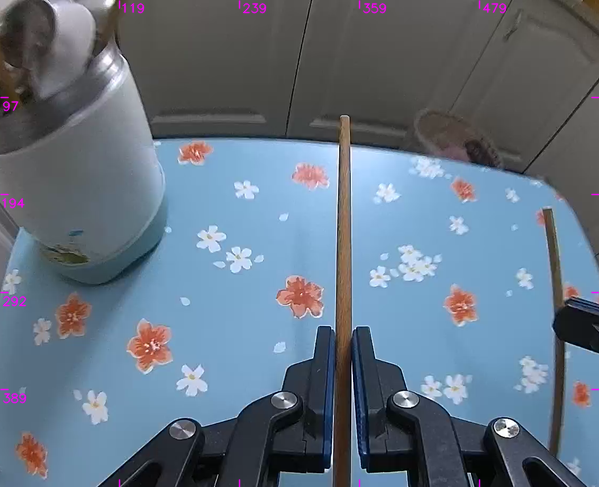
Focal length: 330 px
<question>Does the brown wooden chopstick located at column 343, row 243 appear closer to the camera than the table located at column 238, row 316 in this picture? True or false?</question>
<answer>True</answer>
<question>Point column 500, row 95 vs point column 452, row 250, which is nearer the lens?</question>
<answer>Point column 452, row 250</answer>
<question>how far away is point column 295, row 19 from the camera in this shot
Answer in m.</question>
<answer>0.613 metres</answer>
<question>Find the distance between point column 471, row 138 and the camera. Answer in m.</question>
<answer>0.822 metres</answer>
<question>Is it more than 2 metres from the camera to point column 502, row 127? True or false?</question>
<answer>False</answer>
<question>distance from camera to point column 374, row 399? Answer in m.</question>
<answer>0.078 metres</answer>
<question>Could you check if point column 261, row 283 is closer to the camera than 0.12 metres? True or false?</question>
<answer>False</answer>
